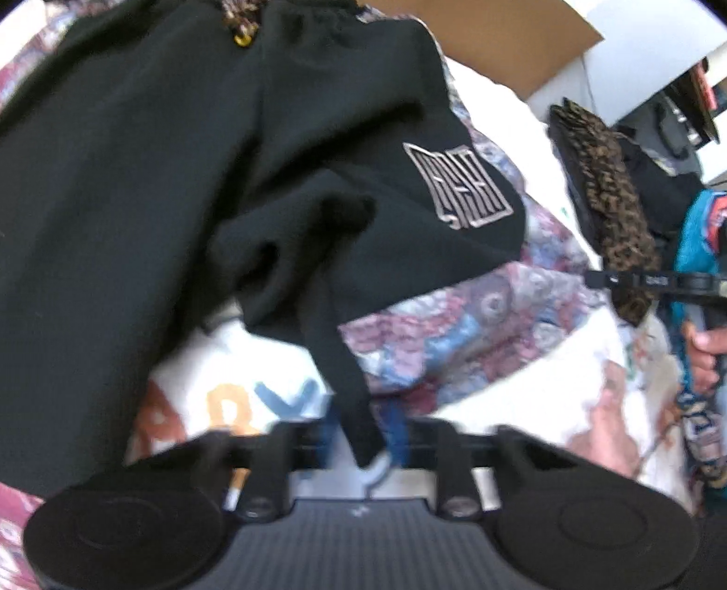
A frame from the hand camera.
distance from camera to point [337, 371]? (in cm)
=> Approx. 13.8 centimeters.
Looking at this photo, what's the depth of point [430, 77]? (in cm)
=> Approx. 28.4 centimeters.
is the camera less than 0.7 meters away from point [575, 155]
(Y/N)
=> Y.
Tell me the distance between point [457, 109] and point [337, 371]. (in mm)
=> Approx. 286 millimeters.
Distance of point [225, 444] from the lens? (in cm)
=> Approx. 7.9 centimeters.
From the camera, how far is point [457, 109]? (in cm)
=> Approx. 29.4 centimeters.
